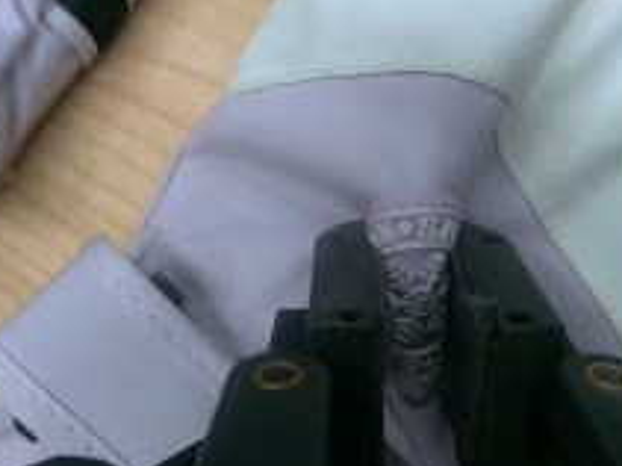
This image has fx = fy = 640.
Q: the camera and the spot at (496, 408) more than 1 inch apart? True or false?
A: True.
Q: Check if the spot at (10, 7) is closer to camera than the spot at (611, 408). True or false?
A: False.
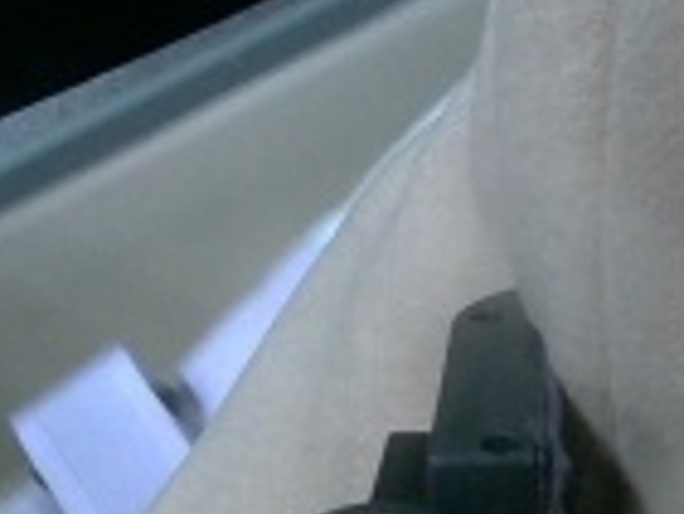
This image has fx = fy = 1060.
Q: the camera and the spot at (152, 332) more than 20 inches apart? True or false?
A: False.
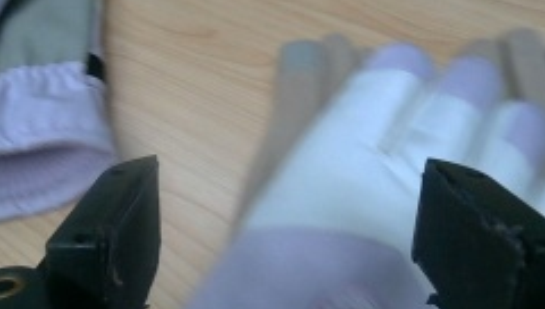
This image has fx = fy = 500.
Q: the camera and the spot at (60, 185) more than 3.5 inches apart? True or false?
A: True.
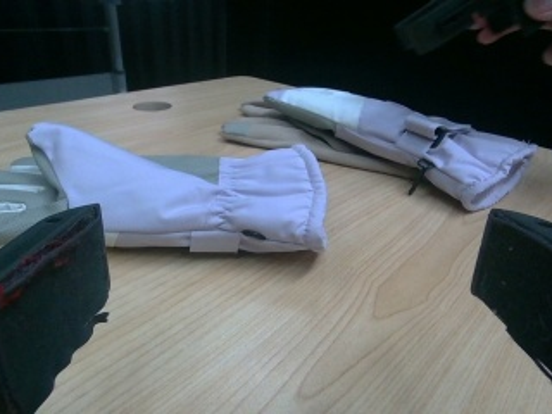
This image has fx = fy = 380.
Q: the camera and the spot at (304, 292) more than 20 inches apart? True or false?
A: False.
